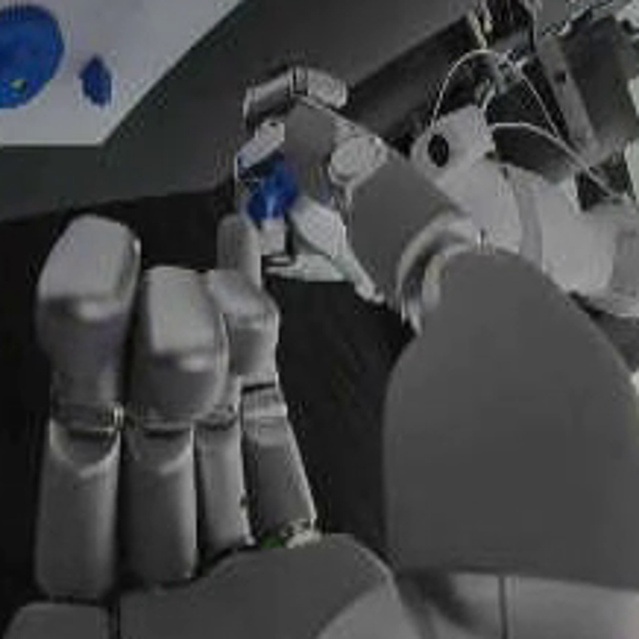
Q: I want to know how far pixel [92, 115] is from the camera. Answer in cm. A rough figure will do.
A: 28 cm.
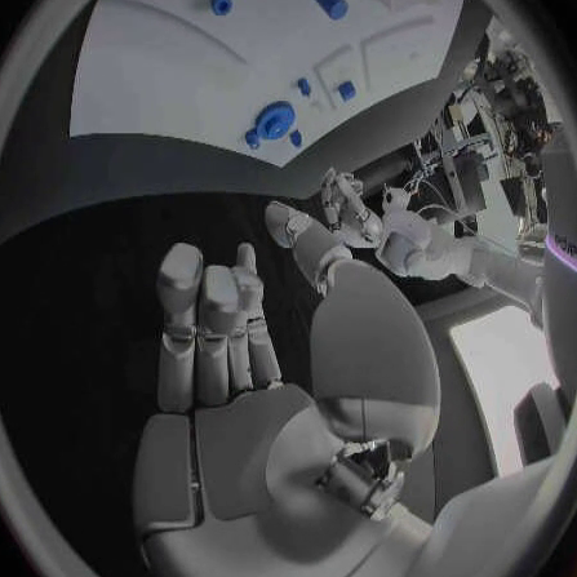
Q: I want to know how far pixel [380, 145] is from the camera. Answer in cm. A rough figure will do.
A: 48 cm.
